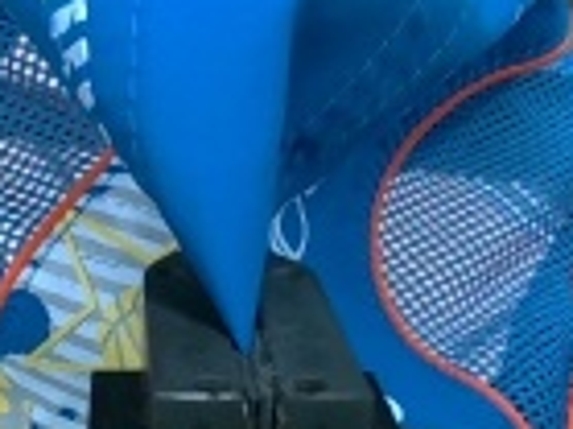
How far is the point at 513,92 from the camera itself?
0.463 ft

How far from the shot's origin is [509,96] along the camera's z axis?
141 mm

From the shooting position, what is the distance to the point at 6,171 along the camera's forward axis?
5.09 inches

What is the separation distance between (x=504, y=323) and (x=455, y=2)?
0.160ft

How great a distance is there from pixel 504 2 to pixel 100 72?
2.31 inches

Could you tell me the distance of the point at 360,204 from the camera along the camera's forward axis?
5.52 inches

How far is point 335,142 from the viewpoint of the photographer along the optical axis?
0.440ft

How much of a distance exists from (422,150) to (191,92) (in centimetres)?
5.5

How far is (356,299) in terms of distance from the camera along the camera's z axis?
0.138 metres

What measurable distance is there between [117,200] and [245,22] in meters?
0.042

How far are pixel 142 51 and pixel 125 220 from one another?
0.041 meters

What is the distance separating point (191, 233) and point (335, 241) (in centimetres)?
4.9

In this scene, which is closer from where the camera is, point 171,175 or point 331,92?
point 171,175

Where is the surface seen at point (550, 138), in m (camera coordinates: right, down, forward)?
(0.039, -0.011, 0.144)

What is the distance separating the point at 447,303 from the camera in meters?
0.140

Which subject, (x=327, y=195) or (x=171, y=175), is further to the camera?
(x=327, y=195)

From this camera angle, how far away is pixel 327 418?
3.17 inches

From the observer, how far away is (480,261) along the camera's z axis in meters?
0.141

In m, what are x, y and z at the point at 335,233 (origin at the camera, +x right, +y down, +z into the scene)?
(0.007, 0.003, 0.140)

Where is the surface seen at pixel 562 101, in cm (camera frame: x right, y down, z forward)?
(4.1, -1.7, 14.4)
